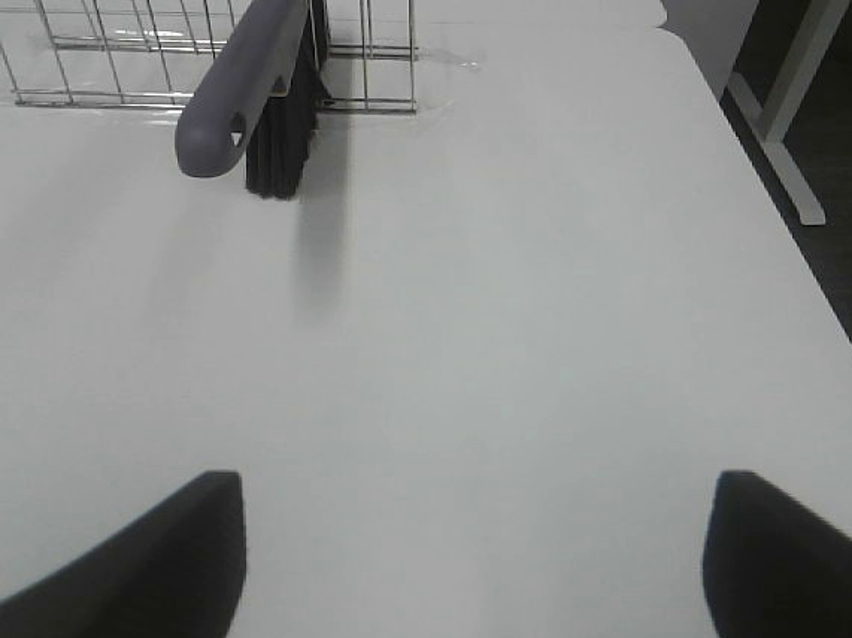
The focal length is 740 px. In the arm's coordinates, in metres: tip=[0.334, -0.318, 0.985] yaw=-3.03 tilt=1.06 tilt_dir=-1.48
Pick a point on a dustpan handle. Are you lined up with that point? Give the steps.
Dustpan handle: pixel (254, 66)
Going straight down, the gripper lands: below the image
Offset right in the image ~ -0.108 m
Offset up in the image ~ 0.305 m
Image right, in the arm's axes = (cos(yaw), sin(yaw)) = (cos(-3.03), sin(-3.03)) = (-0.994, -0.111)
Image up, in the arm's axes = (-sin(yaw), cos(yaw)) = (0.111, -0.994)
Move = offset right * image right + offset up * image up = -0.108 * (-0.994, -0.111) + 0.305 * (0.111, -0.994) = (0.141, -0.291) m
Goal = tip + move = (0.334, -0.318) + (0.141, -0.291) = (0.475, -0.609) m
Length of the move = sqrt(0.141**2 + (-0.291)**2) = 0.323 m
Lined up (within 0.02 m)? 0.323 >= 0.02, so no
